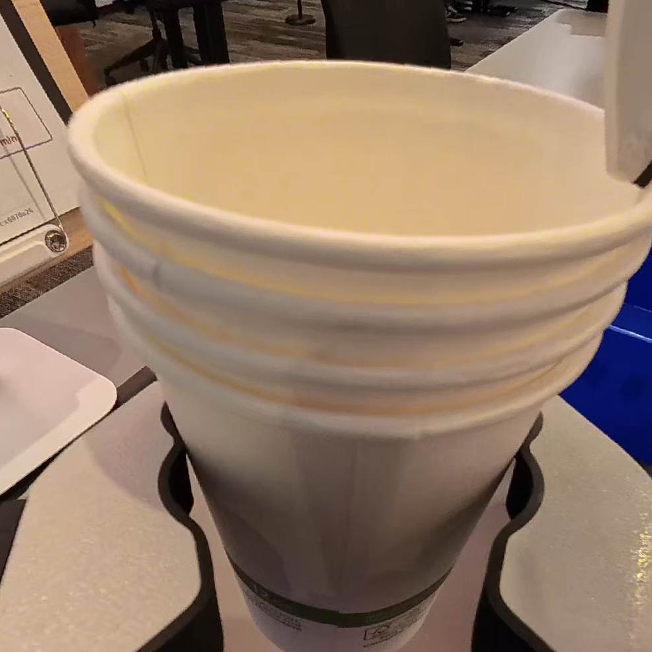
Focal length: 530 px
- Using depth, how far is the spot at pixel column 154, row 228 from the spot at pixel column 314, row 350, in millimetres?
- 22 millimetres
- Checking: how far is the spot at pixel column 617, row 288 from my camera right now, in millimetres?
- 76 millimetres
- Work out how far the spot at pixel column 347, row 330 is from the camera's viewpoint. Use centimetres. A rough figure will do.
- 6 centimetres
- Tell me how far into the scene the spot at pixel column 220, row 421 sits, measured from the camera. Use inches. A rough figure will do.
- 3 inches
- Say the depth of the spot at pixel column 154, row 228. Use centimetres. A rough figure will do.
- 6 centimetres
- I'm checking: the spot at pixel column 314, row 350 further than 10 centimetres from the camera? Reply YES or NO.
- NO
